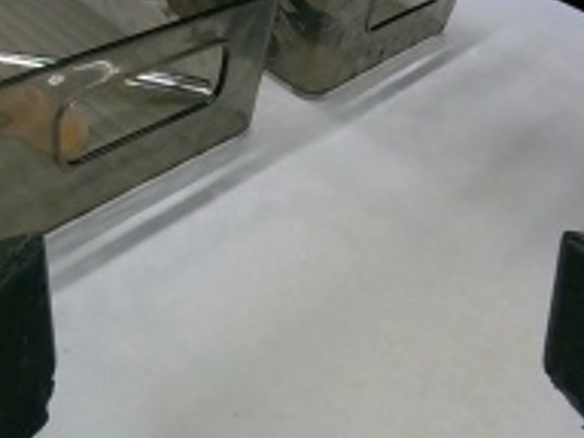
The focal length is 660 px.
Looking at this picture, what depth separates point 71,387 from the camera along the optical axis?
21.0cm

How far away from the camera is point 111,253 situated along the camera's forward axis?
25.3 centimetres

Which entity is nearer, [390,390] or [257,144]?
[390,390]

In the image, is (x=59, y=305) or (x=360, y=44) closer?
(x=59, y=305)

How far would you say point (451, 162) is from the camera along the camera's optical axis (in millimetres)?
345

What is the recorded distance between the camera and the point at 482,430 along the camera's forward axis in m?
0.234

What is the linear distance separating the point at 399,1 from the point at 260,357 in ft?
0.750

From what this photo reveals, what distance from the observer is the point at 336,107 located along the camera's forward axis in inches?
14.08

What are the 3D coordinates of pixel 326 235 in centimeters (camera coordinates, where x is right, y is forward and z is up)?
(1.5, 28.6, -0.7)

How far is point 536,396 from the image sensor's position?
24.9 centimetres

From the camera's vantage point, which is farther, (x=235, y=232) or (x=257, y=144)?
(x=257, y=144)

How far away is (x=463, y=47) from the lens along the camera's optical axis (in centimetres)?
44.1

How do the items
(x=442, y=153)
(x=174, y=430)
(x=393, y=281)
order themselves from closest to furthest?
1. (x=174, y=430)
2. (x=393, y=281)
3. (x=442, y=153)

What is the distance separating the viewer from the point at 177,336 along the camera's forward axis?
9.20 inches

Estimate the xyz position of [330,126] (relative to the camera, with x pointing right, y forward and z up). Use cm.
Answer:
(1.9, 34.5, 4.8)

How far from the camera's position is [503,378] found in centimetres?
25.2

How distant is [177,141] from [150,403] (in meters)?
0.116

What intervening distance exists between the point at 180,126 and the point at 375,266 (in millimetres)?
101

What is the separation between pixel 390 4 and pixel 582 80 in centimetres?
15.7

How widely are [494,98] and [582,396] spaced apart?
1.093 feet

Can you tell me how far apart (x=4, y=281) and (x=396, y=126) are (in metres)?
0.299

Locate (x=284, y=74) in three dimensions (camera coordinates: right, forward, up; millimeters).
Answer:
(-5, 359, 78)

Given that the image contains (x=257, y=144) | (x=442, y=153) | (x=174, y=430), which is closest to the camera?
(x=174, y=430)
